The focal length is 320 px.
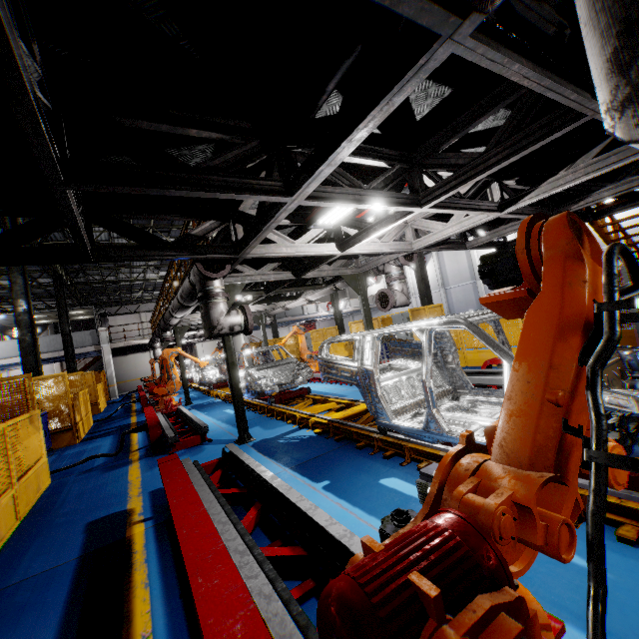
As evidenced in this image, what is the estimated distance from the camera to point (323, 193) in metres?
3.68

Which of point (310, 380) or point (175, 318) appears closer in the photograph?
point (175, 318)

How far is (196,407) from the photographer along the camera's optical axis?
1252cm

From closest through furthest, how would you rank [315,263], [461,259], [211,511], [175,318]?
[211,511] < [315,263] < [175,318] < [461,259]

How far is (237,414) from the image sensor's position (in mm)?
6688

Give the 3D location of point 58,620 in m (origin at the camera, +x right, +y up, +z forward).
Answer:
(-2.18, -2.51, 2.67)

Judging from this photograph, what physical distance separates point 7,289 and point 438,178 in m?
25.1

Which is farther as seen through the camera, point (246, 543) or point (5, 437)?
point (5, 437)

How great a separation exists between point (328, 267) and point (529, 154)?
473 centimetres

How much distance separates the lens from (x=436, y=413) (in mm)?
3641

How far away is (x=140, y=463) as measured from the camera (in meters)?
6.59

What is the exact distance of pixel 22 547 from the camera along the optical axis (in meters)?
4.02

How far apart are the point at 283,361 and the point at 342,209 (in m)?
6.16

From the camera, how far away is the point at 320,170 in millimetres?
2893

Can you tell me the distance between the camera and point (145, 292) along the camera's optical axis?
31453mm

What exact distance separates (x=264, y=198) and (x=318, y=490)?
11.6ft

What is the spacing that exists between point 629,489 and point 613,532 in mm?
363

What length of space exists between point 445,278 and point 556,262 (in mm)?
32698

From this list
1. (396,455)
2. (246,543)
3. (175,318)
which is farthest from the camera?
(175,318)

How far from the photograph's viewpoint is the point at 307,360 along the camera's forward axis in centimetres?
1344

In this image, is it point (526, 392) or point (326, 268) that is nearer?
point (526, 392)

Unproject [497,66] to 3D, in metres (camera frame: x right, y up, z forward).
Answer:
(1.13, 1.60, 2.02)

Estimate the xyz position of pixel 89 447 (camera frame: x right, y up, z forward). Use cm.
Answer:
(-648, -361, 900)
